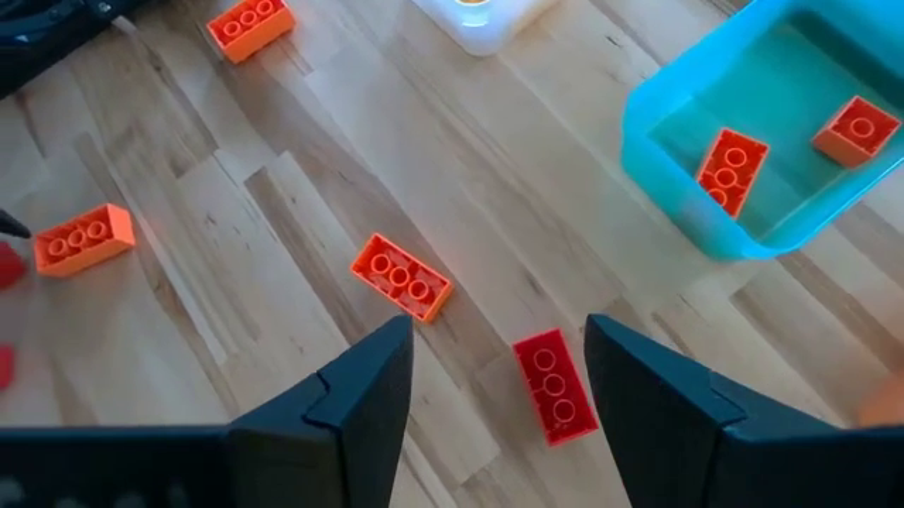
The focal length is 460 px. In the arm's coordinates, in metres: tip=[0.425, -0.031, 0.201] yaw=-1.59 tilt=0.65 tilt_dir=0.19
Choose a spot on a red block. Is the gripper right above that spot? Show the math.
Red block: pixel (541, 352)
Spot straight below the gripper: (525, 364)
Gap right in the picture ≈ 0.010 m
Gap up in the picture ≈ 0.007 m
Picture right, in the arm's axes = (cos(yaw), sin(yaw)) = (cos(-1.59), sin(-1.59)) = (-0.019, -1.000)
Picture up, in the arm's axes = (-sin(yaw), cos(yaw)) = (1.000, -0.019)
Move = gap right × picture right + gap up × picture up = 0.010 × (-0.019, -1.000) + 0.007 × (1.000, -0.019) = (0.007, -0.010) m
Goal = tip + move = (0.425, -0.031) + (0.007, -0.010) = (0.432, -0.041) m
Length of the move = √(0.007² + (-0.010)²) = 0.012 m
Lined up (within 0.02 m)? 0.012 < 0.02, so yes
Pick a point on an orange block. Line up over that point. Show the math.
Orange block: pixel (86, 240)
Spot straight below the gripper: (525, 364)
Gap right in the picture ≈ -0.330 m
Gap up in the picture ≈ 0.092 m
Picture right, in the arm's axes = (cos(yaw), sin(yaw)) = (cos(-1.59), sin(-1.59)) = (-0.019, -1.000)
Picture up, in the arm's axes = (-sin(yaw), cos(yaw)) = (1.000, -0.019)
Move = gap right × picture right + gap up × picture up = -0.330 × (-0.019, -1.000) + 0.092 × (1.000, -0.019) = (0.098, 0.328) m
Goal = tip + move = (0.425, -0.031) + (0.098, 0.328) = (0.523, 0.297) m
Length of the move = √(0.098² + 0.328²) = 0.342 m
Already lined up (within 0.02 m)? 0.342 ≥ 0.02, so no
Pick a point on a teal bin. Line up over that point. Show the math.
Teal bin: pixel (801, 54)
Spot straight below the gripper: (525, 364)
Gap right in the picture ≈ 0.210 m
Gap up in the picture ≈ 0.223 m
Picture right, in the arm's axes = (cos(yaw), sin(yaw)) = (cos(-1.59), sin(-1.59)) = (-0.019, -1.000)
Picture up, in the arm's axes = (-sin(yaw), cos(yaw)) = (1.000, -0.019)
Move = gap right × picture right + gap up × picture up = 0.210 × (-0.019, -1.000) + 0.223 × (1.000, -0.019) = (0.219, -0.214) m
Goal = tip + move = (0.425, -0.031) + (0.219, -0.214) = (0.644, -0.245) m
Length of the move = √(0.219² + (-0.214)²) = 0.306 m
Already lined up (within 0.02 m)? 0.306 ≥ 0.02, so no
